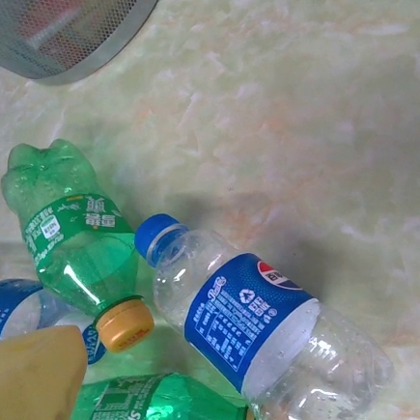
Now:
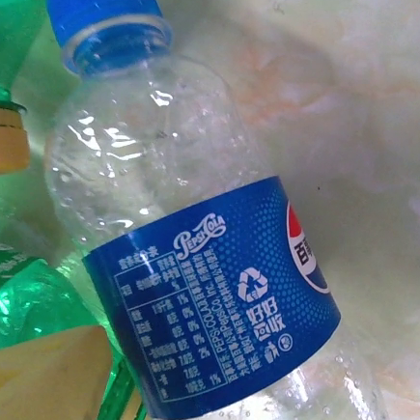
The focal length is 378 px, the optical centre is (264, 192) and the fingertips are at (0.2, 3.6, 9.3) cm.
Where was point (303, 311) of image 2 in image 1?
[278, 297]
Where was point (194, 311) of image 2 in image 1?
[227, 318]
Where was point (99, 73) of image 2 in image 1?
[161, 256]
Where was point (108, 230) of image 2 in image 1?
[186, 310]
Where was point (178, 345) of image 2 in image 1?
[228, 337]
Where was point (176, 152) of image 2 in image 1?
[197, 263]
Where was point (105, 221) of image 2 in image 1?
[183, 307]
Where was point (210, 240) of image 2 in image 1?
[221, 287]
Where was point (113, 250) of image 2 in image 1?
[190, 316]
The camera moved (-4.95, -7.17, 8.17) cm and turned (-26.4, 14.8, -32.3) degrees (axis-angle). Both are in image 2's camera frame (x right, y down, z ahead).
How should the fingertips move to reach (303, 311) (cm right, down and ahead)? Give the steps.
In image 1: (278, 297)
Lens distortion: small
Without the rotation = (278, 297) rotated by (26.4, -14.8, 32.3) degrees = (172, 91)
Shift in y = 91 - 311 = -220 px
Pixels from centre = 91 - 192 = -101 px
Depth = (focal length · move down - pixels from centre · move ahead) / shift = (378 · (-7.17) - (-101) · 8.17) / (-220) = (-2710.26 - (-825.17)) / (-220) = -1885.09 / (-220) = 8.6 cm
Right of the camera = (x - centre x) · depth / focal length = (303 - 264) · 8.6 / 378 = 0.9 cm
Down from the camera = (y - centre y) · depth / focal length = (311 - 192) · 8.6 / 378 = 2.7 cm
Offset = (right, down, depth) - fingertips = (0.9, 2.7, 8.6) - (0.2, 3.6, 9.3) = (0.7, -0.9, -0.7) cm
Is that point where the fingertips would close? maybe
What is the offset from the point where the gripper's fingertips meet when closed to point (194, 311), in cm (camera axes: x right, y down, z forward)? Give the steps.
In image 1: (227, 318)
Lens distortion: small
Without the rotation = (227, 318) rotated by (26.4, -14.8, 32.3) degrees = (113, 80)
Shift in y = 80 - 311 = -231 px
Pixels from centre = 80 - 192 = -112 px
Depth = (focal length · move down - pixels from centre · move ahead) / shift = (378 · (-7.17) - (-112) · 8.17) / (-231) = (-2710.26 - (-915.04)) / (-231) = -1795.22 / (-231) = 7.8 cm
Right of the camera = (x - centre x) · depth / focal length = (194 - 264) · 7.8 / 378 = -1.4 cm
Down from the camera = (y - centre y) · depth / focal length = (311 - 192) · 7.8 / 378 = 2.5 cm
Offset = (right, down, depth) - fingertips = (-1.4, 2.5, 7.8) - (0.2, 3.6, 9.3) = (-1.6, -1.1, -1.5) cm
Is that point where the fingertips would close? maybe
